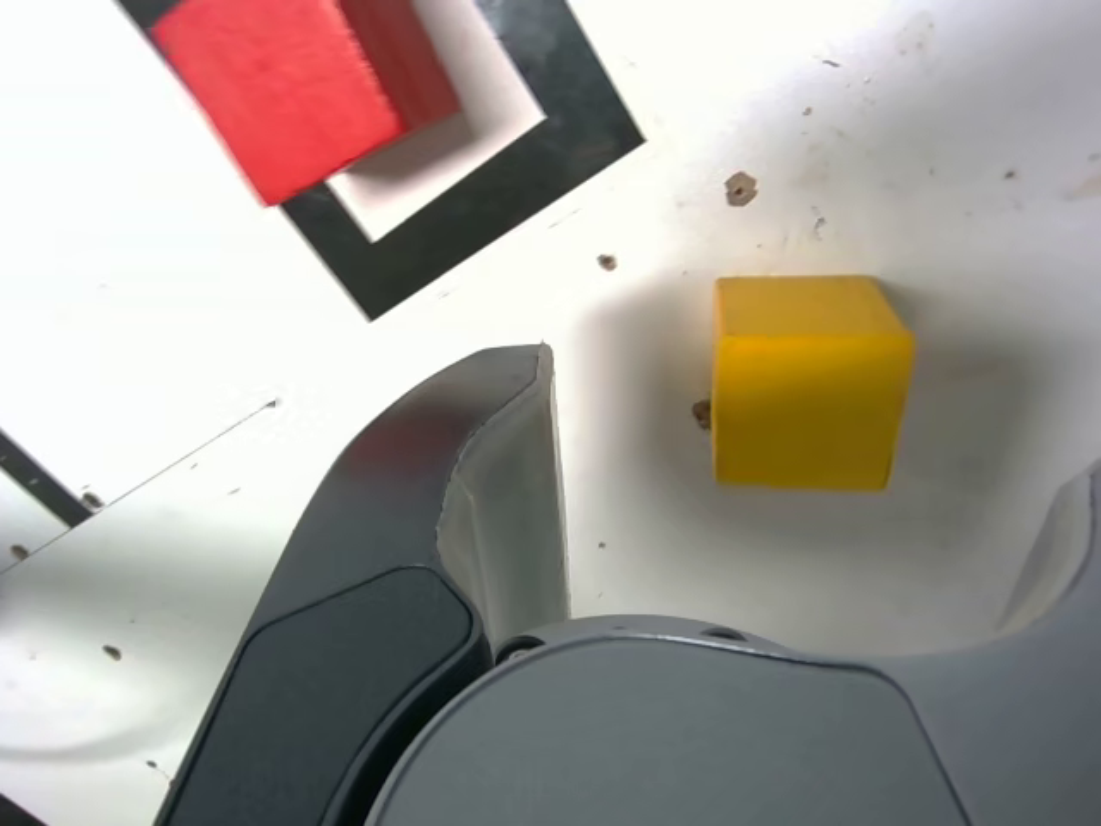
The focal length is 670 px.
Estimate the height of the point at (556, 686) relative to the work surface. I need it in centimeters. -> 14.2 centimetres.
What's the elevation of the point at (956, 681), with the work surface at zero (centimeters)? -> 13.7 centimetres.
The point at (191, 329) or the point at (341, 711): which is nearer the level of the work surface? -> The point at (191, 329).
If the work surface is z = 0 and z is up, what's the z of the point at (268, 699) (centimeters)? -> 14.4 centimetres.
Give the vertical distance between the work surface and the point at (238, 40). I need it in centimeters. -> 4.1 centimetres.
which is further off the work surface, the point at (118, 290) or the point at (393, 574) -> The point at (393, 574).
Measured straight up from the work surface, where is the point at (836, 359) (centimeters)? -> 4.8 centimetres.
